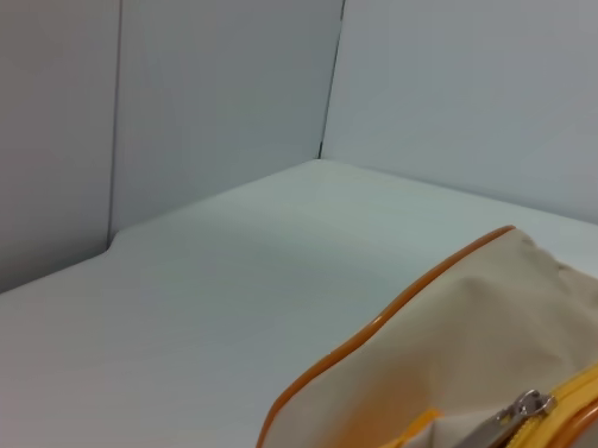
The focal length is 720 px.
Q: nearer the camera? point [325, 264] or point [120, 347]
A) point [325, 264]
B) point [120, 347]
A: B
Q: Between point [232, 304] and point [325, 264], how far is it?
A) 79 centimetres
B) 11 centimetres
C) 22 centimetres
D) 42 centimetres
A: B
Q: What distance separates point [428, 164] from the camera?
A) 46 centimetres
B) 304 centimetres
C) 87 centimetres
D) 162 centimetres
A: C
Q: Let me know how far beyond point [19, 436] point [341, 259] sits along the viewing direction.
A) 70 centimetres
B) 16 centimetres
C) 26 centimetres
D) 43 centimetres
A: C
